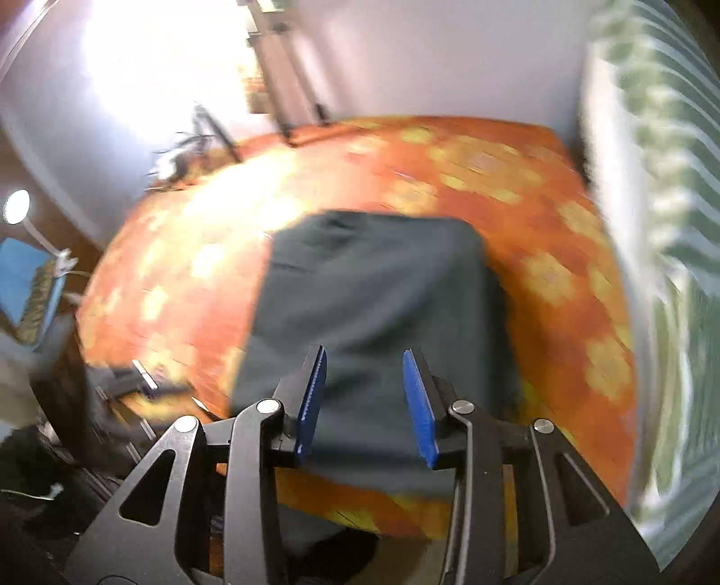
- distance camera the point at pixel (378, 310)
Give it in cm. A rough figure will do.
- 22 centimetres
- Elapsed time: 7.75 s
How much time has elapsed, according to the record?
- 7.75 s
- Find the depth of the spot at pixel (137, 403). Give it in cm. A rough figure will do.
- 26 centimetres
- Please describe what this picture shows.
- A dark piece of fabric lies on an orange, floral-patterned surface, with a black two-fingered gripper with blue pads in the foreground and a bright light at the upper left.
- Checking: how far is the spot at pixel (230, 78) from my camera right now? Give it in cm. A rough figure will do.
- 44 centimetres
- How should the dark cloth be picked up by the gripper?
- Pinch a raised fold or edge gently.
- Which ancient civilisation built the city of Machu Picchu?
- The Inca civilisation
